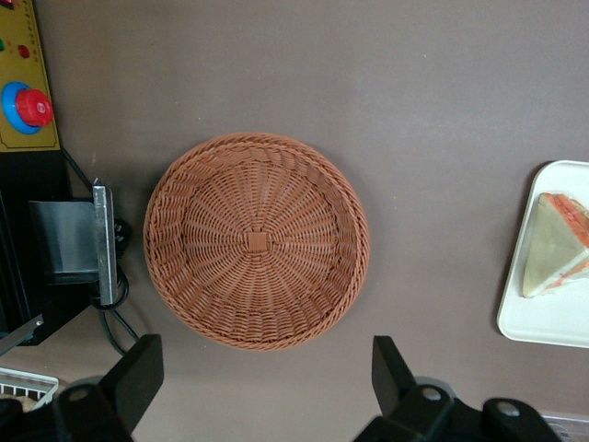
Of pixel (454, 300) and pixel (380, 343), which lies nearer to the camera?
pixel (380, 343)
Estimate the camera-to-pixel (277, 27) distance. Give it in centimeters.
44.5
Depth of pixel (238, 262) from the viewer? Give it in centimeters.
50.8
